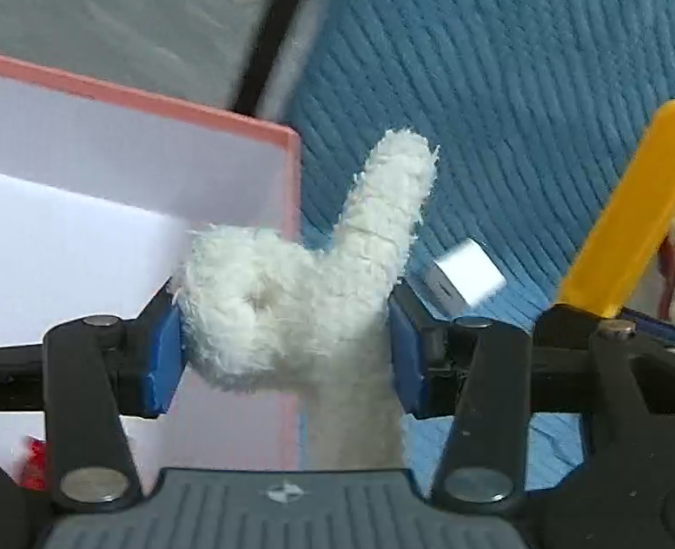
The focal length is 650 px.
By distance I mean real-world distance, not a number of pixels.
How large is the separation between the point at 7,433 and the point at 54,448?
0.350 m

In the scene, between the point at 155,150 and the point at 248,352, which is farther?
the point at 155,150

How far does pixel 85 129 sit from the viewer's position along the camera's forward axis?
1.401 feet

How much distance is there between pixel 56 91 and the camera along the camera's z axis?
1.310 feet

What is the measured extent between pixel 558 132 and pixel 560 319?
33.9 cm

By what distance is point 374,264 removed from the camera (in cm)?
14.6

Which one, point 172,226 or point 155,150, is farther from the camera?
point 172,226

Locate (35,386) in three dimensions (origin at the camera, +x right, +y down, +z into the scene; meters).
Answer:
(-0.047, 0.020, 0.096)

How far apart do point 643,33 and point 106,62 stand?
1.053 meters

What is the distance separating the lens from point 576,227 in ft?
1.884

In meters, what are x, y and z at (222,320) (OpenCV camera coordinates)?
(-0.023, 0.010, 0.133)

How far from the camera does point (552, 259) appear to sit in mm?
604

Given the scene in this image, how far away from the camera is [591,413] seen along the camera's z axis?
0.092m

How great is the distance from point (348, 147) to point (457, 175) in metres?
0.098

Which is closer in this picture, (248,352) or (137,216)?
(248,352)

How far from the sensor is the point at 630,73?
448 millimetres

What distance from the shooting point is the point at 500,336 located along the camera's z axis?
0.354 ft
